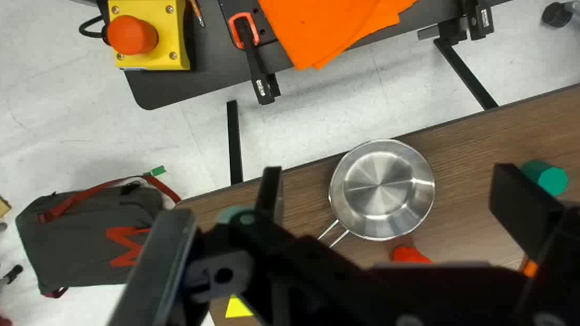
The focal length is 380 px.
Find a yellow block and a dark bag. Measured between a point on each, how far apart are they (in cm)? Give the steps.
Yellow block: pixel (160, 10), depth: about 44.5 cm
Dark bag: pixel (83, 228), depth: about 104.5 cm
Gap in the image plane: about 60.4 cm
Depth gap = 104.5 - 44.5 = 60.0 cm
Total distance = sqrt(gap in the image plane^2 + depth gap^2) = sqrt(60.4^2 + 60.0^2) = 85.1 cm
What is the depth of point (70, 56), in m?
1.116
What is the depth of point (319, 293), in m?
0.081
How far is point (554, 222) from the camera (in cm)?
12.3
